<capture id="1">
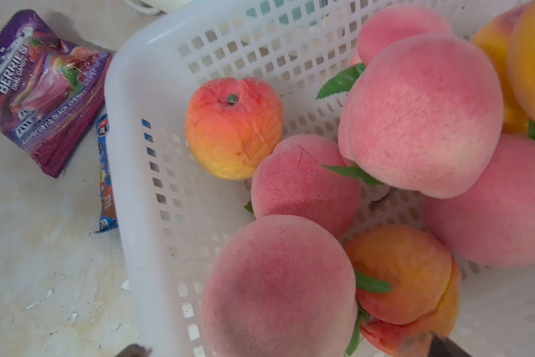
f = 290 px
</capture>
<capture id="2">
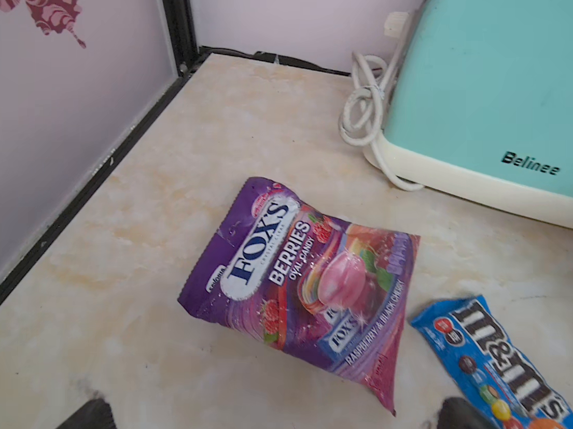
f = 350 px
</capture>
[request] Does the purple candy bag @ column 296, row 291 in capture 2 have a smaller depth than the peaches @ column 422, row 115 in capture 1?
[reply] No
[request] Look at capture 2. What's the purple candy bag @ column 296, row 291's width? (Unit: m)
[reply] 0.153
